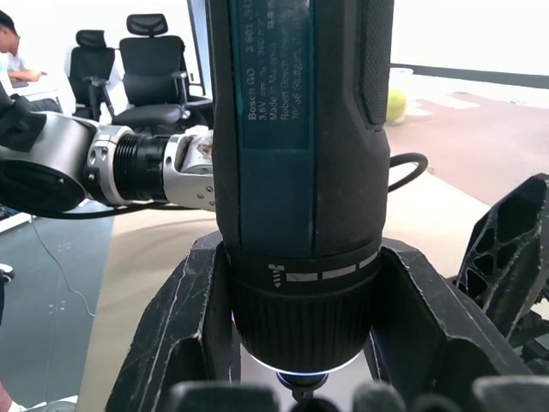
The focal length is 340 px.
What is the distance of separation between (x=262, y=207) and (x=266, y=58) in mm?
27

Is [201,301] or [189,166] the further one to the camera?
[189,166]

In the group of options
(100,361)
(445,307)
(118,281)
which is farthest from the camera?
(118,281)

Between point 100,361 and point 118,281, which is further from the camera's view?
point 118,281

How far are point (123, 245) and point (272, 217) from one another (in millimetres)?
313

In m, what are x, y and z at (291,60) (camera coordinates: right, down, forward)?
(0.003, -0.025, 0.059)

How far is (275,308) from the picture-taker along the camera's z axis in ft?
0.241

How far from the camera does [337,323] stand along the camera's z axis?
0.248ft

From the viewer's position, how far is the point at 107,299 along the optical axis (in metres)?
0.271

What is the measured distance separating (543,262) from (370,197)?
7.2 cm

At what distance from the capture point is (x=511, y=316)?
4.28 inches

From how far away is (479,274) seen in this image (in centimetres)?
11.4

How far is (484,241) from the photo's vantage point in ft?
0.370

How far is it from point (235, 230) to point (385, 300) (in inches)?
1.55

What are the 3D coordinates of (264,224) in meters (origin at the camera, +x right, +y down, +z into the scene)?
(-0.002, 0.004, 0.067)

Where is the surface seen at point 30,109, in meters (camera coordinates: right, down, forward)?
(-0.182, -0.070, 0.247)

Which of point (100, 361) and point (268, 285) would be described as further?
point (100, 361)

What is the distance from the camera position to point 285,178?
64mm

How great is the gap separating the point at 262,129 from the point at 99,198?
255 mm

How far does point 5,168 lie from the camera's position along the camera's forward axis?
0.781 feet

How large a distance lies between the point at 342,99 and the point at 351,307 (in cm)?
4.5

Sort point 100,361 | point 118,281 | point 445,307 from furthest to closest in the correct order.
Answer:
point 118,281 → point 100,361 → point 445,307

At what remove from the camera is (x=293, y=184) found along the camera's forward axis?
64 mm
